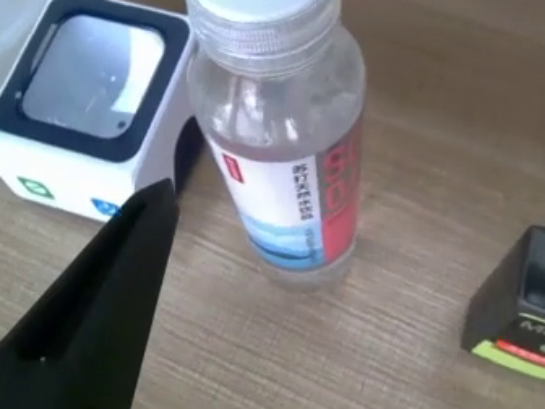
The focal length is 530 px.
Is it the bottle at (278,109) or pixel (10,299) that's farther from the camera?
Pixel (10,299)
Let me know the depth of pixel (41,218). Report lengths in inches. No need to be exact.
13in
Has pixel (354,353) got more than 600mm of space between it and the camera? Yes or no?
No
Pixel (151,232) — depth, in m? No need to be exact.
0.11m
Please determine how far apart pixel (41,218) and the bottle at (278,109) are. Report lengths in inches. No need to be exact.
9in
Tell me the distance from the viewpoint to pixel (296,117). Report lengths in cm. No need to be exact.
15cm
